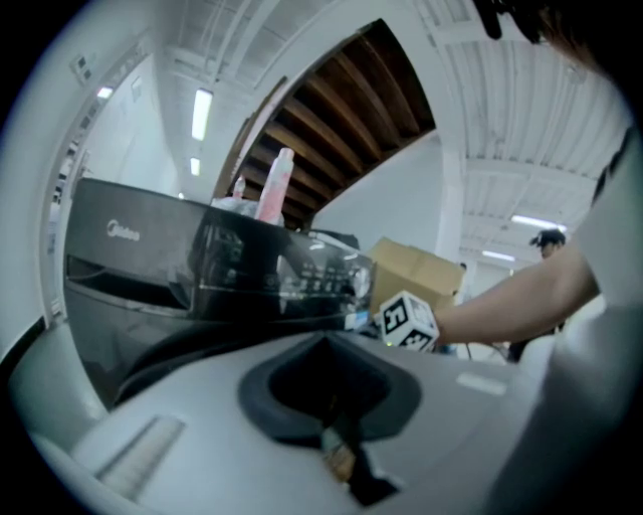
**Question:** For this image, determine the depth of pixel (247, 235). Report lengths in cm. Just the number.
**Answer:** 17.0

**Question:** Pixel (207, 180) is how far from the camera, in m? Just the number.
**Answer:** 3.002

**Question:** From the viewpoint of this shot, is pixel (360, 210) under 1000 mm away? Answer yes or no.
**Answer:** No

